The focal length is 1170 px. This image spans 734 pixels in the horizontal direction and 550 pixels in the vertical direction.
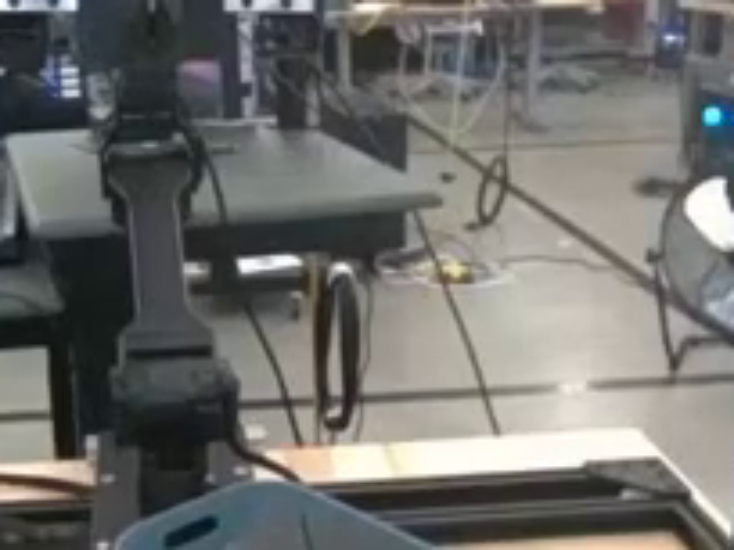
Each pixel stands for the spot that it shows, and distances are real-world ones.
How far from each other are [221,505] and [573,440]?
1.202 feet

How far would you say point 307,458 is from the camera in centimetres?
98.0

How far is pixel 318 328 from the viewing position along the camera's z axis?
1769mm

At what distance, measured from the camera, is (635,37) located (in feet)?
16.667

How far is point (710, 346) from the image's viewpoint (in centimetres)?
362.0

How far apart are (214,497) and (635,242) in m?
3.841

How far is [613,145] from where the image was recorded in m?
5.181

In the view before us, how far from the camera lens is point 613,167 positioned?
5021 millimetres

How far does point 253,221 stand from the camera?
1.260 meters

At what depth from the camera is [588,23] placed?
16.372 feet

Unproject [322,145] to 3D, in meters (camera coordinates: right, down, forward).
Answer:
(-0.066, -0.170, 1.571)

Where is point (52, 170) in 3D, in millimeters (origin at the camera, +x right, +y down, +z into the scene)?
(-396, -131, 1429)

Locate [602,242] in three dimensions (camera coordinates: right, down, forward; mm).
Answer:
(825, -109, 4418)

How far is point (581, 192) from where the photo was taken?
4871 mm
